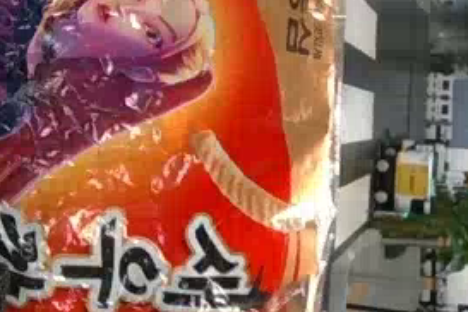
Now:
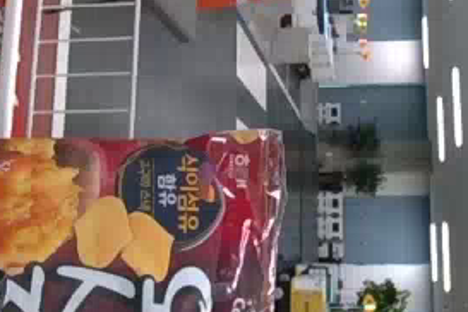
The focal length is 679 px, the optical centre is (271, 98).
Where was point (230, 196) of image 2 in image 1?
out of view
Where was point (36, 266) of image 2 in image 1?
out of view
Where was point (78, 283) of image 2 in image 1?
out of view
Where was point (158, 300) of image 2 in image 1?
out of view
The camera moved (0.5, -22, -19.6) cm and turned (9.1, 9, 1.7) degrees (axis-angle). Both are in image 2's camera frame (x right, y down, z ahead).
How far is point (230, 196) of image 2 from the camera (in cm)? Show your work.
In image 1: out of view, so can't triangulate
Estimated depth ≈ 44.3 cm
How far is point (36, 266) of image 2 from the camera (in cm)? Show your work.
In image 1: out of view, so can't triangulate
Estimated depth ≈ 37.5 cm
